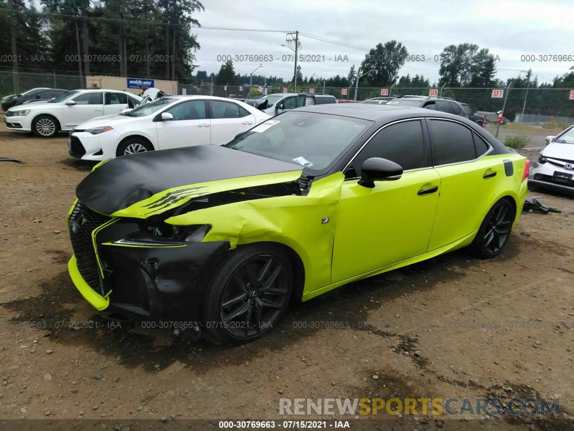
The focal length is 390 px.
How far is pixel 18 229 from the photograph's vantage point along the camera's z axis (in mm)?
4484

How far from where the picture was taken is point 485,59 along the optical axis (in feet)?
162

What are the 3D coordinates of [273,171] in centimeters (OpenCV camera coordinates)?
(-10, -33, 293)

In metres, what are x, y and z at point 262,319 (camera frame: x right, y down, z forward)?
(-0.17, 0.75, 2.81)

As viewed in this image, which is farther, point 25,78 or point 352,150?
point 25,78

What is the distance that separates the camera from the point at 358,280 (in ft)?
12.4

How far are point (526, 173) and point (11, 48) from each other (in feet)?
163

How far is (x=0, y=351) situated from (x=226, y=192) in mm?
1802

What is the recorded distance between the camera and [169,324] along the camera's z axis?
2.40 metres

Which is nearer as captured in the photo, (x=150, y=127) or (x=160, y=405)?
(x=160, y=405)

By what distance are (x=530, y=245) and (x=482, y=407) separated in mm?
3457

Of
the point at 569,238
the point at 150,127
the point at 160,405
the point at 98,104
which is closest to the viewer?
the point at 160,405

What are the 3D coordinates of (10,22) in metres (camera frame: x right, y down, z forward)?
(-27.26, -18.97, 38.47)

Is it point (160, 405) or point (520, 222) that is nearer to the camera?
point (160, 405)

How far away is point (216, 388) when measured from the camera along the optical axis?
2355mm

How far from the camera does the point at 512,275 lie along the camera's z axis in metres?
4.20

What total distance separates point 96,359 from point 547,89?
65.1ft

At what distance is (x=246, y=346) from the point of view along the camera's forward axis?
9.01 feet

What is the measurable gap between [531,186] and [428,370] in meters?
7.30

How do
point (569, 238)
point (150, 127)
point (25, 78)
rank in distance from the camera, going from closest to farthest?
point (569, 238)
point (150, 127)
point (25, 78)

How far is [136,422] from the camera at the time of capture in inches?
82.4

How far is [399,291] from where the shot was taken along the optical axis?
3.68m

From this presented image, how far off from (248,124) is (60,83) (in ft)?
89.2
